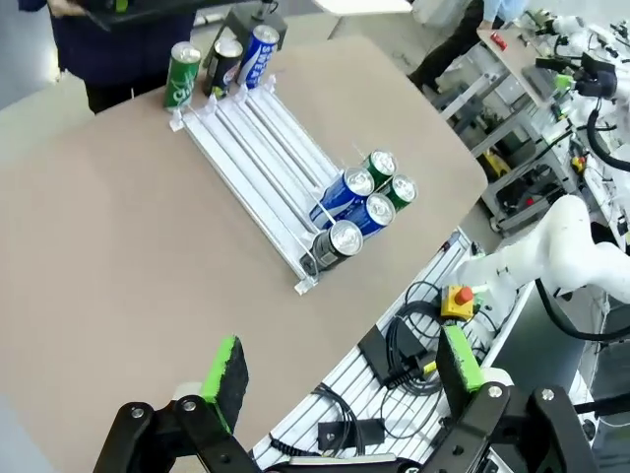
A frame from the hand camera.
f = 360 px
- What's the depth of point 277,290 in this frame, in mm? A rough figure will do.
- Approximately 563 mm.
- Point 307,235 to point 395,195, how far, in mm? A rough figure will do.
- About 164 mm apart.
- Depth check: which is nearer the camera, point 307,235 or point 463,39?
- The nearer one is point 307,235.
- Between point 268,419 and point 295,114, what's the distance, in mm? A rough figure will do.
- About 578 mm apart.
